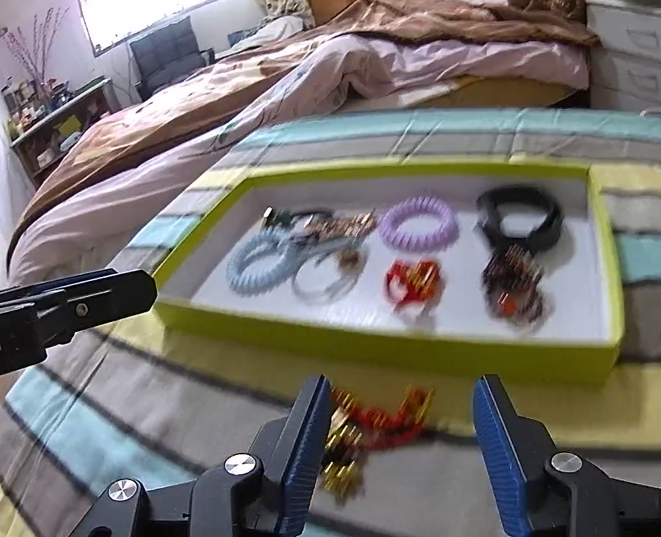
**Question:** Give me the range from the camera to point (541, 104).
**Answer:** Roughly 103.9 cm.

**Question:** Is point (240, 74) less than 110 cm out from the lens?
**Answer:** Nope.

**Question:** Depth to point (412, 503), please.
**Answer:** Roughly 14.2 cm.

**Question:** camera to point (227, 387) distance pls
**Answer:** Roughly 22.0 cm.

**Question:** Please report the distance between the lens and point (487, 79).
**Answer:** Roughly 93.4 cm.

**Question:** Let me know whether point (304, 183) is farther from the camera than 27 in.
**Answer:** Nope.

